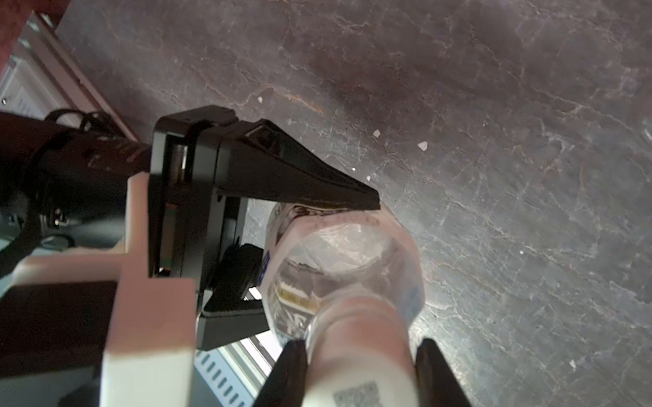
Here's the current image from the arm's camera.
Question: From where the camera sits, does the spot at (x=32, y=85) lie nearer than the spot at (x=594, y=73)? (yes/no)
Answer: no

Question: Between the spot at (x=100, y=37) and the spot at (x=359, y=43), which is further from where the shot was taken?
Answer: the spot at (x=100, y=37)

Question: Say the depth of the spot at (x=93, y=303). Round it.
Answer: roughly 10 centimetres

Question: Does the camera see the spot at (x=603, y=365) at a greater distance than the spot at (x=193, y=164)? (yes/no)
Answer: yes

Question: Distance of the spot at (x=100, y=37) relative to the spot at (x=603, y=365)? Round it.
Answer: roughly 67 centimetres

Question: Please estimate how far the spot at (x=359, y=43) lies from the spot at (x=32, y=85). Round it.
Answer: roughly 51 centimetres

